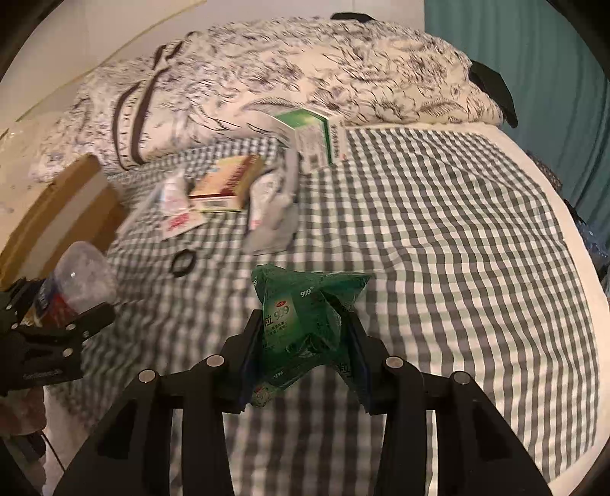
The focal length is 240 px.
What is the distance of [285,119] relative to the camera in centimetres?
29.2

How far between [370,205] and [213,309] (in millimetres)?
205

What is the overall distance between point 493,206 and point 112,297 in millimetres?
411

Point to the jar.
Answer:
[82,271]

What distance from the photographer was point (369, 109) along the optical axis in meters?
0.379

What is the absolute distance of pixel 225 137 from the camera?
409 mm

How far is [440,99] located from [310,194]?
39.4cm

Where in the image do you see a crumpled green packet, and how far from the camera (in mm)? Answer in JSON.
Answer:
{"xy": [305, 294], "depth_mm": 102}

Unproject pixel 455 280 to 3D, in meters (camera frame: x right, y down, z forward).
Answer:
(0.139, 0.022, 0.186)

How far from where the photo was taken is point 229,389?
62 mm

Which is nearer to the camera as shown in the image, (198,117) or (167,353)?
(167,353)

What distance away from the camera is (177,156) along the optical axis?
418 mm

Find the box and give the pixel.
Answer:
[65, 206]

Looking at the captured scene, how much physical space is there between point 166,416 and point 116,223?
397 millimetres

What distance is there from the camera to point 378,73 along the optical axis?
14.08 inches

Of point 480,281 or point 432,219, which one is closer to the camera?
point 480,281

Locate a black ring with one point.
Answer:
(183, 263)

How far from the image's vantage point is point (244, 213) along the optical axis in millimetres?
286

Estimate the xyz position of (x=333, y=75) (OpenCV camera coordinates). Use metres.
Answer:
(0.058, -0.361, 0.366)

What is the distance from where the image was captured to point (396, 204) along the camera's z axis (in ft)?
0.855

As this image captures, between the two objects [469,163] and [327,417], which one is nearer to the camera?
[327,417]
